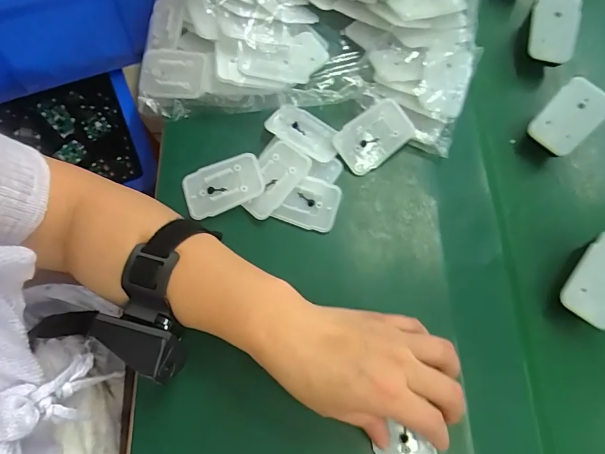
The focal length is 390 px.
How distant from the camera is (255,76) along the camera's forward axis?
1.130 feet

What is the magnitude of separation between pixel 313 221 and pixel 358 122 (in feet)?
0.319

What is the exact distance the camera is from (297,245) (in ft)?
1.086

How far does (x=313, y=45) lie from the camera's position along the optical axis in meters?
0.375

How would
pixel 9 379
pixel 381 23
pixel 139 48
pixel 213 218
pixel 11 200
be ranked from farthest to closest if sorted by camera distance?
pixel 139 48 → pixel 381 23 → pixel 213 218 → pixel 11 200 → pixel 9 379

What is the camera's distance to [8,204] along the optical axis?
230mm

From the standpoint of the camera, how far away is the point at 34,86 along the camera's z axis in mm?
450

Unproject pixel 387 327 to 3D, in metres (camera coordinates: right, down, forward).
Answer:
(0.057, 0.067, 0.263)

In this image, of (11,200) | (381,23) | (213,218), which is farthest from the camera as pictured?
(381,23)

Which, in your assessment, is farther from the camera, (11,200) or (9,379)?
(11,200)

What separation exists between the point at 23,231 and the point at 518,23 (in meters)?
0.495

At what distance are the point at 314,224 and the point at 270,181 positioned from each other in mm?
53

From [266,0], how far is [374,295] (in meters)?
0.280

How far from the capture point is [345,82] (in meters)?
0.353

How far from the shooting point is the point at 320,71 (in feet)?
1.217

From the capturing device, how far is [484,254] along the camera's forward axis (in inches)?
12.98

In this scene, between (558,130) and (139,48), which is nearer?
(558,130)

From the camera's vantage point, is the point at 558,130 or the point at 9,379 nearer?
the point at 9,379

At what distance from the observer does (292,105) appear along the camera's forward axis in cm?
35.1

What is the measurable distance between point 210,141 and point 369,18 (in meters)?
0.196

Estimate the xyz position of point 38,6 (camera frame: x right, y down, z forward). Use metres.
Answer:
(-0.272, -0.228, 0.381)

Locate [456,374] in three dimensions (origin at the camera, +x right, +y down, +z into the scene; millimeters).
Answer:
(102, 98, 265)

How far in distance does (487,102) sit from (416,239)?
0.596ft
